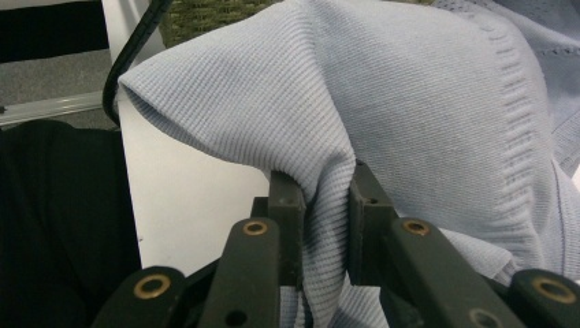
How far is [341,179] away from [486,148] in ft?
0.188

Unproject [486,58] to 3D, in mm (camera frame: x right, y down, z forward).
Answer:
(76, -40, 113)

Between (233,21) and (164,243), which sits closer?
(164,243)

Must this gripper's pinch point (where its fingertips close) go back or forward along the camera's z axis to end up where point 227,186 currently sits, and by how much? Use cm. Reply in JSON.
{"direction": "forward", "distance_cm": 12.5}

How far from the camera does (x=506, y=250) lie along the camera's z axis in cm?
10.7

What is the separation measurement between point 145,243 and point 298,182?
6.18 inches

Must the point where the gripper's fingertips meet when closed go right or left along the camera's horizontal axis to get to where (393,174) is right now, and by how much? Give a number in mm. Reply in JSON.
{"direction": "right", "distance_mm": 30}

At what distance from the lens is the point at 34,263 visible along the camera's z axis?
25.1 cm

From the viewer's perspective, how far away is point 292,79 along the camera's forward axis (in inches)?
3.45

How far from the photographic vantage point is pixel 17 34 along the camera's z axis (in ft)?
3.166

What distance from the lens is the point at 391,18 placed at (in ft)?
0.359

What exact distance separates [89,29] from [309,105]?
1.291 meters

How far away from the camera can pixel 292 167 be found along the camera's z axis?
0.087 m

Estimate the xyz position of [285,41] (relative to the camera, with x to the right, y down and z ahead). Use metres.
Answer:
(-0.001, -0.037, 0.090)

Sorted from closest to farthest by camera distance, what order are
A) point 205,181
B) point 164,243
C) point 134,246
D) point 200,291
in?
point 200,291 < point 164,243 < point 205,181 < point 134,246

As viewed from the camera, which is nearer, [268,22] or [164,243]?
[268,22]

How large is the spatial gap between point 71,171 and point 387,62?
32.5cm

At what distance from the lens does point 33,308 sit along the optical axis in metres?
0.236

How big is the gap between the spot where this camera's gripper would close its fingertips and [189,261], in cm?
12.7

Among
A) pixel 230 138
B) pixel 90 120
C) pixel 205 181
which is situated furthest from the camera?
pixel 90 120

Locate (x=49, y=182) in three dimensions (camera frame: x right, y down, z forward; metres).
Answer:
(-0.232, 0.019, 0.286)

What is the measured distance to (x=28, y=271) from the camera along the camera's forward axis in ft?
0.806

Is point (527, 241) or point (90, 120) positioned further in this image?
point (90, 120)

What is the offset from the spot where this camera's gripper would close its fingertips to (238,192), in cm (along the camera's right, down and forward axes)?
(-4.9, 1.6, 12.3)

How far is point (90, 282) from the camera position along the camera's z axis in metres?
0.277

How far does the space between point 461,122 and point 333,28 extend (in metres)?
0.054

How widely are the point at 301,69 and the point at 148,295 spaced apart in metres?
0.070
